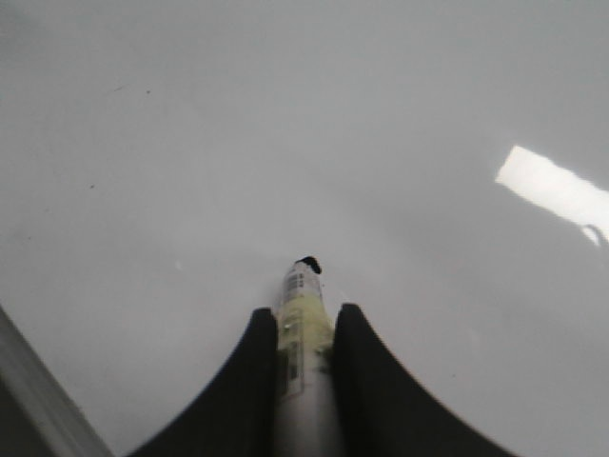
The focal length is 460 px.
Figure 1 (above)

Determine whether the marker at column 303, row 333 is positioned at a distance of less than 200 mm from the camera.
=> yes
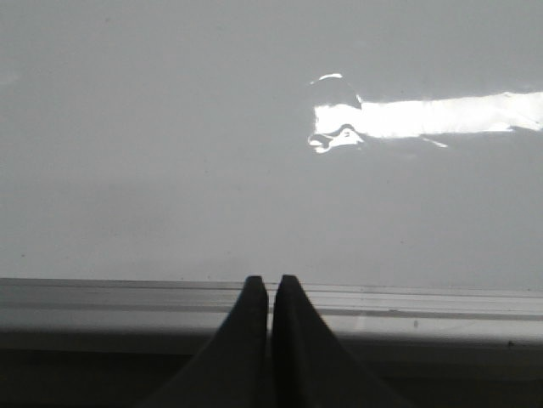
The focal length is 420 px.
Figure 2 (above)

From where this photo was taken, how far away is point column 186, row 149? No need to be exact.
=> 196 mm
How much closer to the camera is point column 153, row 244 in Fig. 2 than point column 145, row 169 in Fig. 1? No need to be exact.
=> 51 mm
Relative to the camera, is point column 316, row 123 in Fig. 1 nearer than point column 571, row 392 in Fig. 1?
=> no
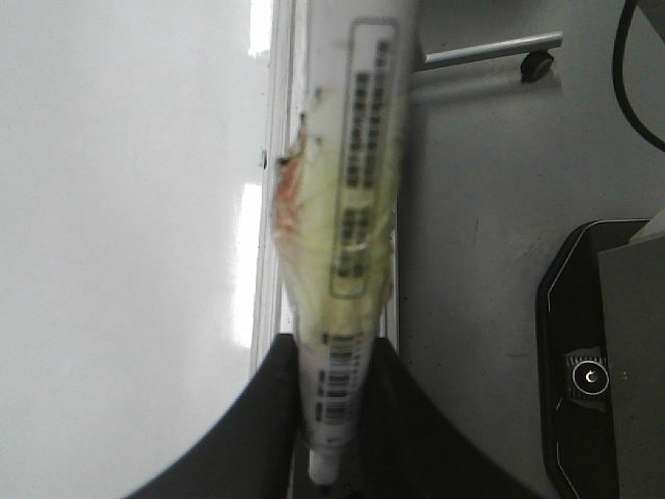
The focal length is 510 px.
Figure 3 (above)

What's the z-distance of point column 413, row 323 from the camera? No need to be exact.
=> 1039 mm
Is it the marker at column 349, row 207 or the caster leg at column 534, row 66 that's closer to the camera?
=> the marker
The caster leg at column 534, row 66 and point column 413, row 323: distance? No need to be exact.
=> 614 mm
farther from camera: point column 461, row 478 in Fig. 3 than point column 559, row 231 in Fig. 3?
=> no
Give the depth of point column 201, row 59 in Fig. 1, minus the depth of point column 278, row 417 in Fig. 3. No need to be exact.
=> 164 mm
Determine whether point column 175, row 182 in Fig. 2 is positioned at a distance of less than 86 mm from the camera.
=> no
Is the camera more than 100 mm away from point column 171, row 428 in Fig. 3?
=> yes
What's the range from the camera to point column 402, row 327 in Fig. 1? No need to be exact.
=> 196 mm
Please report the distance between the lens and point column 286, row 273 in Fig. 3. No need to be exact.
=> 98 mm
